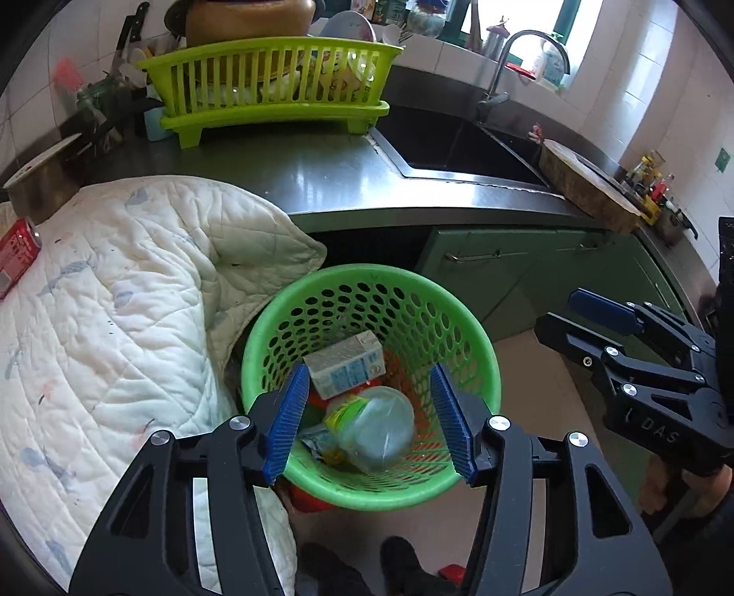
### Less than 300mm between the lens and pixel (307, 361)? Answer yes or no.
No.

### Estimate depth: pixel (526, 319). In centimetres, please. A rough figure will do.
97cm.

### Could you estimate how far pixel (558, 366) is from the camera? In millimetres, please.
1136mm.

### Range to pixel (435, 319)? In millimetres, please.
359mm.

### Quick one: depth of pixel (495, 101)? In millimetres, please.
601mm.

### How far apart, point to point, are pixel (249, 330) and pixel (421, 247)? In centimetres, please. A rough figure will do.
30cm.

